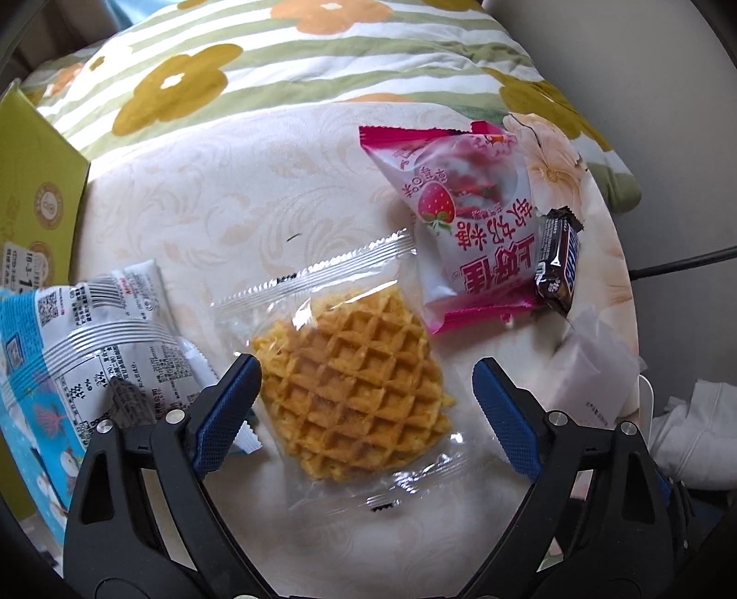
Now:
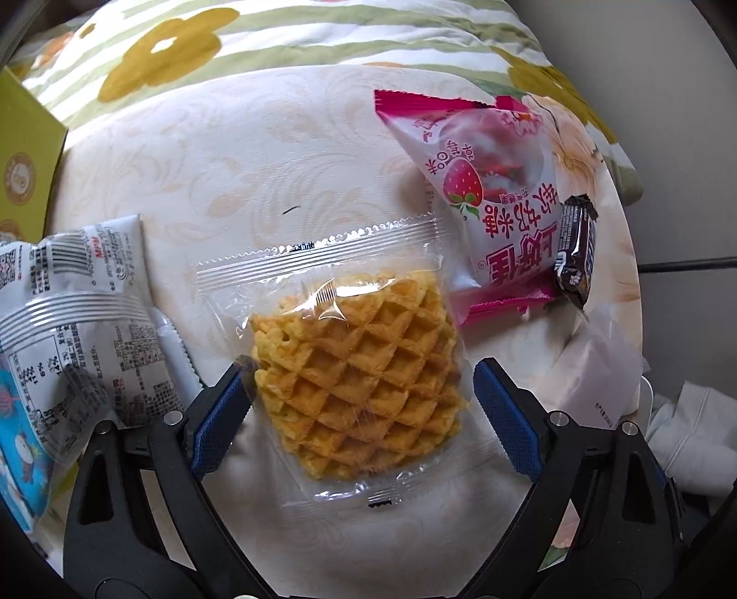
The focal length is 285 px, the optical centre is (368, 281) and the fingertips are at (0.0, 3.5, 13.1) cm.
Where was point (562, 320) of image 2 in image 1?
[550, 327]
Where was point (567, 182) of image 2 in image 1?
[551, 194]
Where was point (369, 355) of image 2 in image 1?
[345, 358]
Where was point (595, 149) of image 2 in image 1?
[579, 159]
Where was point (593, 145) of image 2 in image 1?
[578, 156]
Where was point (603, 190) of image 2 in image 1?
[589, 198]
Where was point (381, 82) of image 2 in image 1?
[369, 118]
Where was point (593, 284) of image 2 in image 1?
[577, 290]
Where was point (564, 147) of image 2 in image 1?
[547, 161]
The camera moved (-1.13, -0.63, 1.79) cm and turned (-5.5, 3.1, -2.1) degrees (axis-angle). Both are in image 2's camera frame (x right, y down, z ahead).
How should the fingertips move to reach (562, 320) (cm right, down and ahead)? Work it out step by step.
In image 1: (550, 327)
Lens distortion: too large to triangulate
Depth by eye ~ 14.1 cm
Right of the camera ~ 11.7 cm
Down from the camera ~ 2.3 cm
Offset = (right, down, depth) - fingertips = (11.7, 2.3, 14.1) - (0.0, 3.5, 13.1) = (11.7, -1.2, 1.0) cm
If I closed now, would that point be between the fingertips? no
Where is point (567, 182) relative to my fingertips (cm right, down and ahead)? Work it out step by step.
In image 1: (551, 194)
Lens distortion: too large to triangulate
Depth by eye ~ 15.3 cm
Right of the camera ~ 13.8 cm
Down from the camera ~ -6.9 cm
Offset = (right, down, depth) - fingertips = (13.8, -6.9, 15.3) - (0.0, 3.5, 13.1) = (13.8, -10.4, 2.2) cm
If I closed now, would that point be between the fingertips? no
